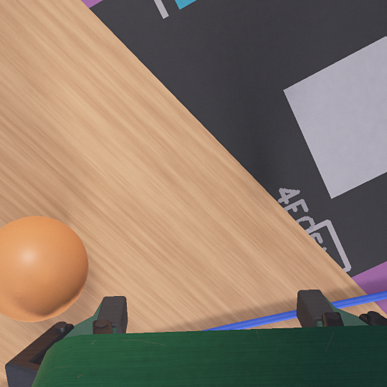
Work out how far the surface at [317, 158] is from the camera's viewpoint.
19.3 cm
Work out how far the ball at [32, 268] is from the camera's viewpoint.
15.6 cm
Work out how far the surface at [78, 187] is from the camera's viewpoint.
19.0 cm
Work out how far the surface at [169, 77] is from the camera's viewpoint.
17.9 cm
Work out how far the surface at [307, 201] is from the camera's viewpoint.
19.8 cm
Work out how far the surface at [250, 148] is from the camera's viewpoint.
19.0 cm
